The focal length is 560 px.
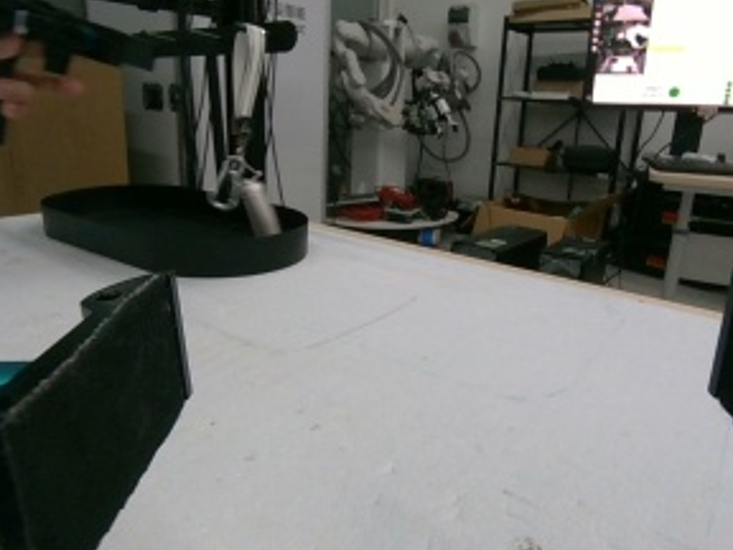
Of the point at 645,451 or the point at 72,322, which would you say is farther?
the point at 72,322

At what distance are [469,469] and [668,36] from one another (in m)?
1.650

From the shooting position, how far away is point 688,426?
24.8cm

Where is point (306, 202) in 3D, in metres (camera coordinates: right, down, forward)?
(-0.264, -0.324, 2.480)

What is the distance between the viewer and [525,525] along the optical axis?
187 mm

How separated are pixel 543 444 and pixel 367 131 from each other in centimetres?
311.5

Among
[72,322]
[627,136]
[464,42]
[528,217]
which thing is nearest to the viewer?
[72,322]

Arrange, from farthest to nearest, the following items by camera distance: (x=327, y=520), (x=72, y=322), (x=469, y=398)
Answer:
(x=72, y=322)
(x=469, y=398)
(x=327, y=520)

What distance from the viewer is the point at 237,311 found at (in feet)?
1.205

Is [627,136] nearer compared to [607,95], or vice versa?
[607,95]

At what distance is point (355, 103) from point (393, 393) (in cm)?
290.3

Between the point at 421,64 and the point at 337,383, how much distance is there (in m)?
3.187

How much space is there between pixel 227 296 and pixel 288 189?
6.787 feet

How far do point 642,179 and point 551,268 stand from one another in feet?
3.398

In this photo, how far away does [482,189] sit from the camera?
347.7cm

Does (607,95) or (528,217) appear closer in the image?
(607,95)

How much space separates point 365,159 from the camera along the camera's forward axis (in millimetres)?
3284

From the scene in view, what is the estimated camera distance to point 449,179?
3562mm

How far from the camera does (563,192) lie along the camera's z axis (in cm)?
317.9

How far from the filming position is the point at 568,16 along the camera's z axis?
8.867 ft

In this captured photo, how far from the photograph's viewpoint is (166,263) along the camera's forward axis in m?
0.432

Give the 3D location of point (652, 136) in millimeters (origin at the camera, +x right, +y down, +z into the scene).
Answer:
(1497, -726, 2813)

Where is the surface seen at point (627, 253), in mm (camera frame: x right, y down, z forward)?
(1269, -105, 2634)
